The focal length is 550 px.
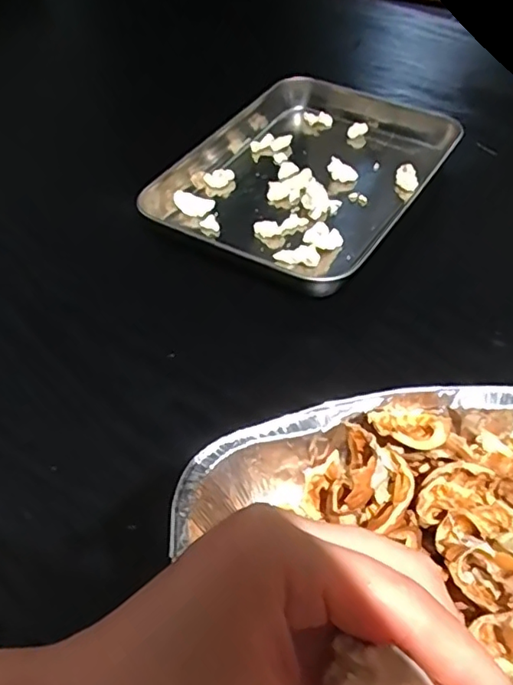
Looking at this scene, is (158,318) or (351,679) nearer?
(351,679)

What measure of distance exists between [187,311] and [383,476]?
202mm

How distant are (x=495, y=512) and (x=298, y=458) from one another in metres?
0.090

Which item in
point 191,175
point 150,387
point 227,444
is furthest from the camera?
point 191,175

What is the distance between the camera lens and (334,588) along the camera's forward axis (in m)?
0.133

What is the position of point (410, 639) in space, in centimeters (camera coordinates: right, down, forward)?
(3.8, 7.3, 13.4)

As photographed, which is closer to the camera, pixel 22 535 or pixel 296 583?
pixel 296 583

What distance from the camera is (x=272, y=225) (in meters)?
0.407

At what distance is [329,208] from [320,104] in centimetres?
15.6

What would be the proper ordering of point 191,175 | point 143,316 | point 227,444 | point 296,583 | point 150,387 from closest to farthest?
point 296,583, point 227,444, point 150,387, point 143,316, point 191,175

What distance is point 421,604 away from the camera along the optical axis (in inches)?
5.38

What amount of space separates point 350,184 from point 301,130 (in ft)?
0.336

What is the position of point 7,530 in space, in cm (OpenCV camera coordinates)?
(-12.5, 9.4, 27.5)

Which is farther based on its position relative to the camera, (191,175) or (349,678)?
(191,175)

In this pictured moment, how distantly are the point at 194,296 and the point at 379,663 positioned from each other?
284mm

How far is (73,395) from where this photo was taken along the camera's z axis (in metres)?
0.325

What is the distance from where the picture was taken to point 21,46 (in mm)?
858

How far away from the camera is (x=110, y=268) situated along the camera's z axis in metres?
0.393

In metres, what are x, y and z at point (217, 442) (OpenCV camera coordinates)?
(-0.019, 0.048, 0.262)

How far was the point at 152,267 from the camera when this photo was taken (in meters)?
0.392

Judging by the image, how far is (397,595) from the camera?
135 millimetres

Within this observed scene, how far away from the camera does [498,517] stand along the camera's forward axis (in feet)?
0.756

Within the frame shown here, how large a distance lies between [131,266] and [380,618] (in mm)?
311
